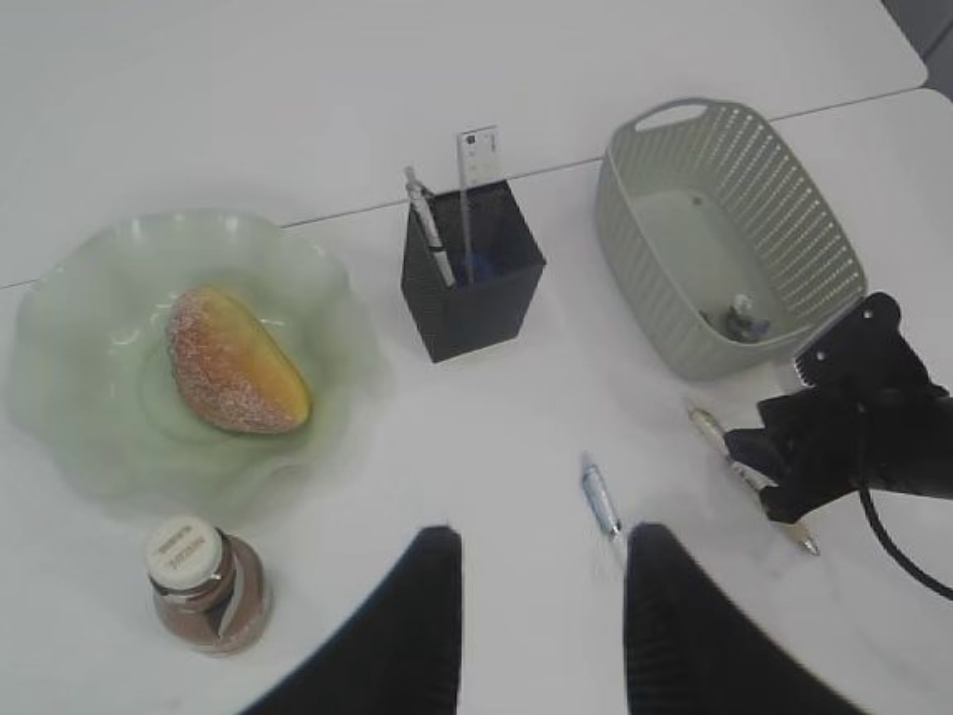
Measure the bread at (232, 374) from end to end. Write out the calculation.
True span ≈ 11.0 cm
Opposite edges: (176, 301), (277, 432)
Span in the image = √((277 − 176)² + (432 − 301)²) = 165 px
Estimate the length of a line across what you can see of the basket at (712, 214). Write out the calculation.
True span ≈ 17.7 cm
Opposite edges: (623, 289), (809, 177)
Span in the image = √((809 − 623)² + (289 − 177)²) = 217 px
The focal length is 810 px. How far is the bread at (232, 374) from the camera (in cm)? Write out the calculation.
Distance = focal length × true span / span in the image = 810 × 11.0 / 165 = 54.0 cm
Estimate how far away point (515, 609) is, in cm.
55.4
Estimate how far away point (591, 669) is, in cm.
54.7
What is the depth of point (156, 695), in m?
0.491
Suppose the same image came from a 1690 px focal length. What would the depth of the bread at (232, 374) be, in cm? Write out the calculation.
Distance = focal length × true span / span in the image = 1690 × 11.0 / 165 = 112.7 cm
